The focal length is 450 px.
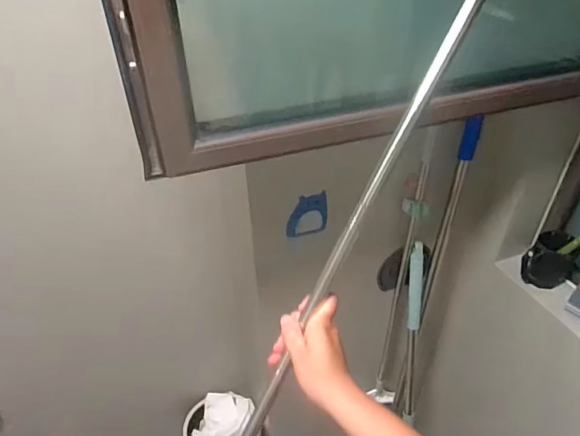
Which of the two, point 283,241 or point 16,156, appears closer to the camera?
point 283,241

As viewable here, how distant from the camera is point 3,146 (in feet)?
3.392

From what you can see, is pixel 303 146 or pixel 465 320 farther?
pixel 465 320

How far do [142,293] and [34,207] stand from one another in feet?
1.366

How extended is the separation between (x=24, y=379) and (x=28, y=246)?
420 millimetres

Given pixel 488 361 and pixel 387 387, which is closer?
pixel 488 361

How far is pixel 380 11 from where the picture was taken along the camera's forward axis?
4.631 ft

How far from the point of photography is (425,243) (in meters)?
0.986

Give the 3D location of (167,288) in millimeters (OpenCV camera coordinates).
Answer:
(-399, 236, 1425)

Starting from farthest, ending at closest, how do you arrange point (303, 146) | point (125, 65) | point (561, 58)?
point (561, 58)
point (303, 146)
point (125, 65)

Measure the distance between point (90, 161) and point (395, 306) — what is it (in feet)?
2.882

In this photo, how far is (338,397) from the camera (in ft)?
1.483

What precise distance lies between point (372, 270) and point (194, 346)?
2.472 ft

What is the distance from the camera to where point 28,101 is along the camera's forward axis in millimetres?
1045

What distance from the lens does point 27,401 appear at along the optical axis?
1.262 meters

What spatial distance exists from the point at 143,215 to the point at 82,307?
0.338 meters

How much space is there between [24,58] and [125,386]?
1.005m

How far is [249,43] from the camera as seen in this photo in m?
1.525

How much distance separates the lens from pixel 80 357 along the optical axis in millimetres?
1333

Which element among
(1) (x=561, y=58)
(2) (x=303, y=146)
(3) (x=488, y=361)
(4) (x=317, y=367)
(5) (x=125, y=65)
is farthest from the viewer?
(3) (x=488, y=361)

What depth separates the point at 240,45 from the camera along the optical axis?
4.995ft

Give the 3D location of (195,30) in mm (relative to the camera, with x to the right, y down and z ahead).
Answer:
(-199, -378, 981)

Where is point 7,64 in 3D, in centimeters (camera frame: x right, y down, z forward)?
(-60.9, -32.1, 99.6)
